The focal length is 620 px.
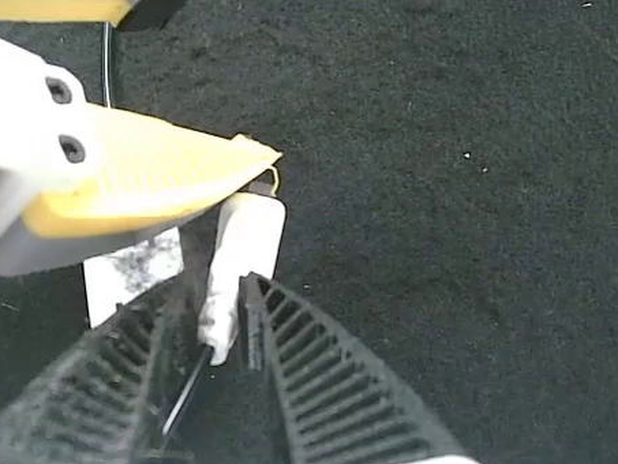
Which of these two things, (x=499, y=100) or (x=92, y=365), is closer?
(x=92, y=365)

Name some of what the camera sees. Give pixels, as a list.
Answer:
- white plug [240,249]

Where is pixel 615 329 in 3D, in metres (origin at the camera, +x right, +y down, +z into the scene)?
(0.111, 0.035, 0.237)

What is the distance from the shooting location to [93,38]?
0.210m

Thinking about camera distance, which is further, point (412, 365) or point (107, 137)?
point (412, 365)

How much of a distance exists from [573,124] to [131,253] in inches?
6.88

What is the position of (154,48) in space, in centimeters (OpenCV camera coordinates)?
(-5.5, -6.5, 21.5)

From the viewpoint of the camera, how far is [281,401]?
0.096 metres

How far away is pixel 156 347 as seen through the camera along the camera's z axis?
0.104m

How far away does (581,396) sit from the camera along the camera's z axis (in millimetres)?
229

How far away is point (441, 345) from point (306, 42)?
0.391 ft

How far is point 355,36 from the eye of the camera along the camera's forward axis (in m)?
0.233

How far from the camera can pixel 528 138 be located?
0.796 feet

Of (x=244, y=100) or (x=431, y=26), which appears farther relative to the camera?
(x=431, y=26)

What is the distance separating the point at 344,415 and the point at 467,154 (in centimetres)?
16.3

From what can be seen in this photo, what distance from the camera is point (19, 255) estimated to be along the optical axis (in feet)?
0.329

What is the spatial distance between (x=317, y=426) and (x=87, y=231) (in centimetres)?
4.9

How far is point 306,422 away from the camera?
0.091 meters
